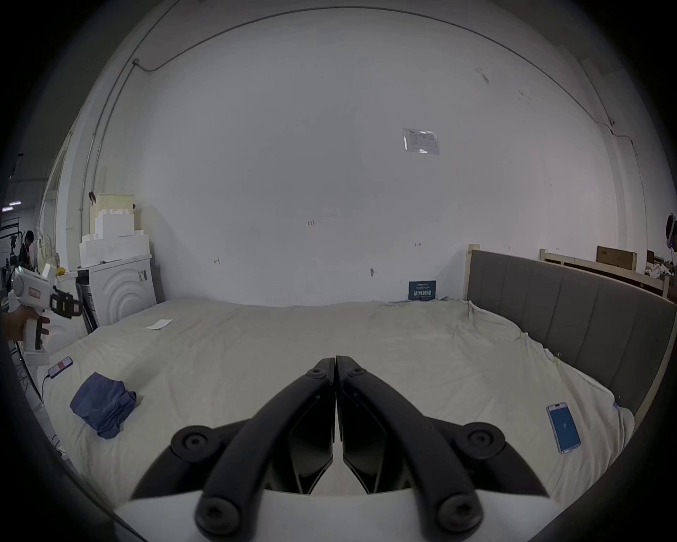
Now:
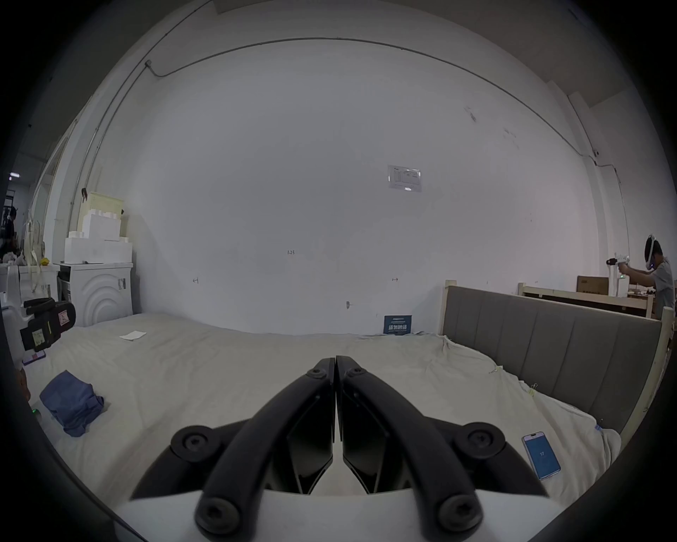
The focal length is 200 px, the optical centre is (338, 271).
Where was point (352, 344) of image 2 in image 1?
[378, 311]
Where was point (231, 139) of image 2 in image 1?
[237, 118]
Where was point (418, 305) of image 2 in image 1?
[441, 270]
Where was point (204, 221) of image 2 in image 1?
[219, 201]
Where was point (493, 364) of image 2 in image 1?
[518, 330]
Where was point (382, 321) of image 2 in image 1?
[406, 287]
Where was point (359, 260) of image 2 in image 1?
[381, 226]
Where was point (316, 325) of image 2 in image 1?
[341, 294]
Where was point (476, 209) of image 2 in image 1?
[496, 172]
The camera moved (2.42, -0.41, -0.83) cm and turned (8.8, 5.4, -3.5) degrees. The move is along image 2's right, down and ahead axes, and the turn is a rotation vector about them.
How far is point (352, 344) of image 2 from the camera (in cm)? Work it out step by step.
In image 1: (378, 311)
Lens distortion: small
Corrected for the turn = (378, 311) rotated by (-8.8, -5.4, 3.5) degrees = (356, 345)
Shift in x = 356 - 352 = 4 px, too small to triangulate
Depth ~ 93.7 cm
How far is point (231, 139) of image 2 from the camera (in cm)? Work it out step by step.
In image 1: (237, 118)
Lens distortion: too large to triangulate
Depth ~ 106.1 cm
